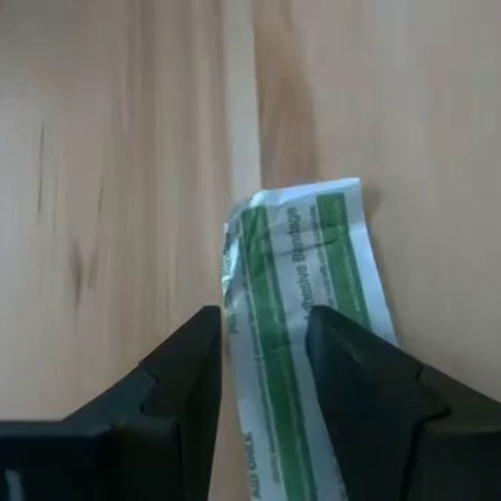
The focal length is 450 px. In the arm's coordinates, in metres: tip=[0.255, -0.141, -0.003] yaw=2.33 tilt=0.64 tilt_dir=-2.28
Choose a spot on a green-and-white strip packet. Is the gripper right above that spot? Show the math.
Green-and-white strip packet: pixel (305, 284)
Where the gripper would land: (273, 334)
Offset right in the image ≈ 0.007 m
Offset up in the image ≈ 0.009 m
Image right, in the arm's axes = (cos(yaw), sin(yaw)) = (cos(2.33), sin(2.33)) = (-0.688, 0.725)
Image up, in the arm's axes = (-sin(yaw), cos(yaw)) = (-0.725, -0.688)
Move = offset right * image right + offset up * image up = 0.007 * (-0.688, 0.725) + 0.009 * (-0.725, -0.688) = (-0.011, -0.001) m
Target = tip + move = (0.255, -0.141) + (-0.011, -0.001) = (0.244, -0.142) m
Length of the move = sqrt((-0.011)^2 + (-0.001)^2) = 0.011 m
Lined up (within 0.02 m)? 0.011 < 0.02, so yes
